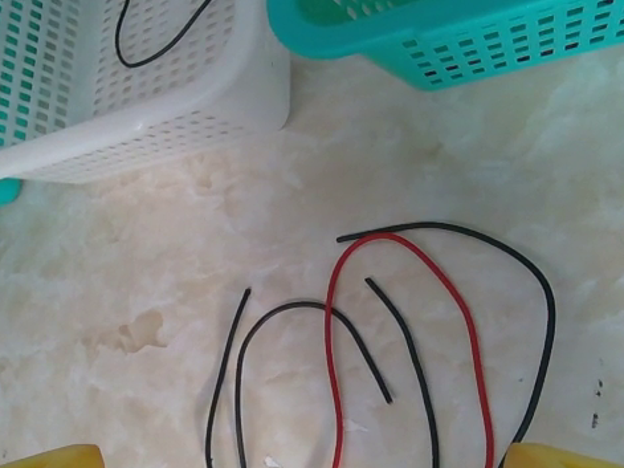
estimated 3D distance, point (x=443, y=430) to point (x=406, y=248) - 9.4 cm.
line length point (x=485, y=39) to point (x=334, y=252) - 13.2 cm.
more distant of point (x=443, y=430) / point (x=334, y=252) - Point (x=334, y=252).
point (x=406, y=248) depth value - 28.1 cm.
point (x=482, y=361) depth - 24.8 cm.
more distant: point (x=213, y=155) or point (x=485, y=39) - Point (x=213, y=155).
